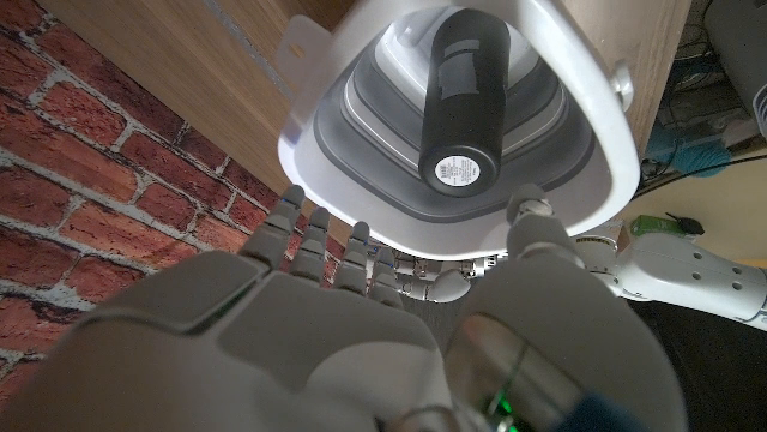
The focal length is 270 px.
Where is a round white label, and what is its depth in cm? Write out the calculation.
Location: (457, 169)
Opposite edges: (435, 171), (479, 171)
Span in the image = 479 - 435 = 44 px
Actual span ≈ 3.8 cm
Distance = focal length · actual span / span in the image = 270 · 3.8 / 44 = 23.3 cm
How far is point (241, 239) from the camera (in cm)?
60.8
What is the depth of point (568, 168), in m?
0.229
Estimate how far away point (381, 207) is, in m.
0.313
